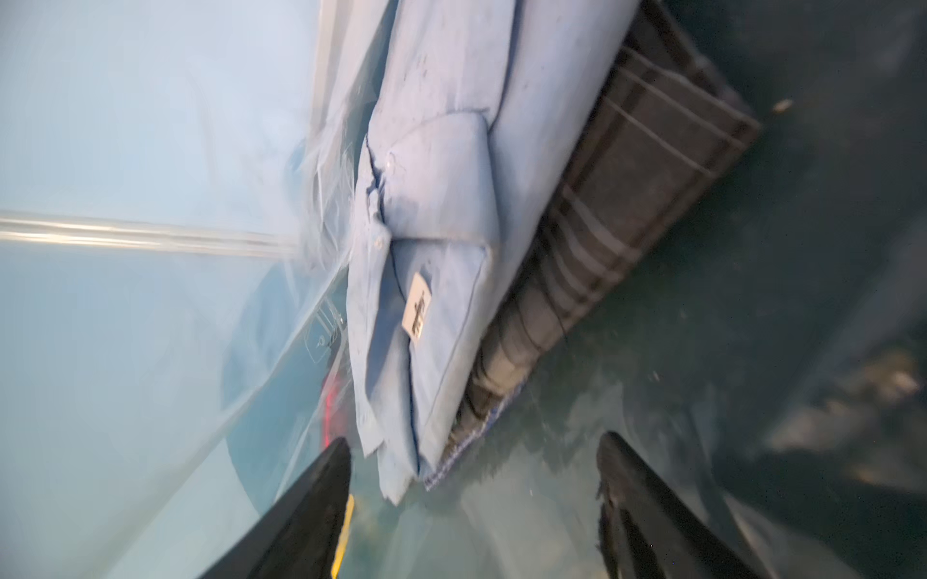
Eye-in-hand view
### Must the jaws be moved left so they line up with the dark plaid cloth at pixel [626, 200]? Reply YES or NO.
NO.

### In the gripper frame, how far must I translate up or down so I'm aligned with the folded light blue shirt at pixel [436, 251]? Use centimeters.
Up: 4.0 centimeters.

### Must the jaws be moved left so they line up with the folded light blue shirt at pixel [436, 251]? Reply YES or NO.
YES.

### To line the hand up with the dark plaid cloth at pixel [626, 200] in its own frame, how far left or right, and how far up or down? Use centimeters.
Right: 3.9 centimeters, then up: 6.7 centimeters.

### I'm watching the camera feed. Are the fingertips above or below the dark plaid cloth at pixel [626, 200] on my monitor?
Below.

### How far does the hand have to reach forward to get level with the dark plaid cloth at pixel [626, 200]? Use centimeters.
2.5 centimeters.

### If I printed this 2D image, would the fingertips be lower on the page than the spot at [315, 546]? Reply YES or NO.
NO.

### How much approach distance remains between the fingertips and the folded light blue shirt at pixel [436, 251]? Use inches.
2.4 inches.

